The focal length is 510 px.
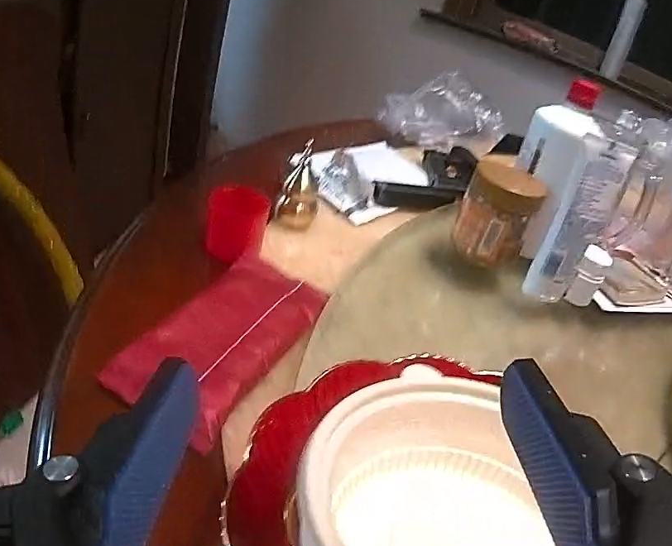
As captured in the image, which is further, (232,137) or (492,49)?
(232,137)

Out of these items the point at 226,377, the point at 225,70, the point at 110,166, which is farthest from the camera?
the point at 225,70

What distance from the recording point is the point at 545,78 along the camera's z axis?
1.44 meters

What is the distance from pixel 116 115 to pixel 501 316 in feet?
3.82

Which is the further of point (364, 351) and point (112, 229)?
point (112, 229)

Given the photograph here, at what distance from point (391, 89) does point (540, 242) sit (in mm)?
1342

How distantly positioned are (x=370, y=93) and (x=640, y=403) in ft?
4.89

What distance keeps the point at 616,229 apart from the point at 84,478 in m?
0.55

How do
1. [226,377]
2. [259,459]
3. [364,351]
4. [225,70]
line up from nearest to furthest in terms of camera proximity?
[259,459] < [226,377] < [364,351] < [225,70]

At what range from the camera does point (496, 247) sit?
43.6 cm

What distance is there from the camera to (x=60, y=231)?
1.11 metres

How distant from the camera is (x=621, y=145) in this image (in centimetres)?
36.0

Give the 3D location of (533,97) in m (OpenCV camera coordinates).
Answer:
(0.639, -0.561, 1.492)

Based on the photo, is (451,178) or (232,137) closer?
(451,178)

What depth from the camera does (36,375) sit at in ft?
3.48

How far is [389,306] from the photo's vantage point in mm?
419

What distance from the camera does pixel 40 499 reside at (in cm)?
6.5

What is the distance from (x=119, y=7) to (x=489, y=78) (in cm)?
113.3

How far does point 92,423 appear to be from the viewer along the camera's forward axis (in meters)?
0.27

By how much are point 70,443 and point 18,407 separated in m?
1.00

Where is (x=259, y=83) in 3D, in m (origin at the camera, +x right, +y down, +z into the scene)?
(-0.287, -0.693, 1.778)

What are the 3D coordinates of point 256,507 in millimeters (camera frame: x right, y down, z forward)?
(-31, 92, 183)

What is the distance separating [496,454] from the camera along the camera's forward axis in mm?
217
